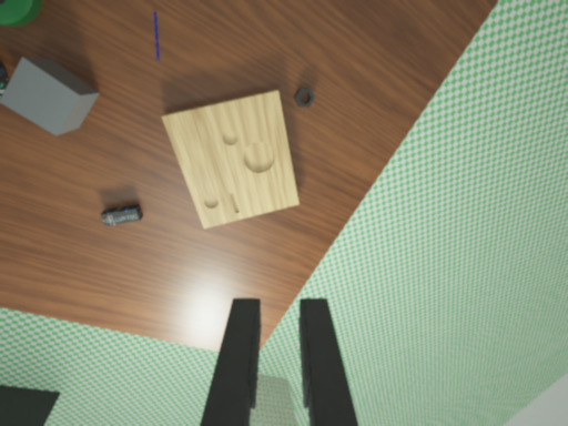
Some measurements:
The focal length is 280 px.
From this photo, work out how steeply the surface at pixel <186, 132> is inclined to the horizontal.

0°

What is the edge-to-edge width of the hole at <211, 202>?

22 mm

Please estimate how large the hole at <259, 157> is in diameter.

49 mm

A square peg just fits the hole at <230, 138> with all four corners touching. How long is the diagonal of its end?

22 mm

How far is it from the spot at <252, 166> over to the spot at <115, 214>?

223 mm

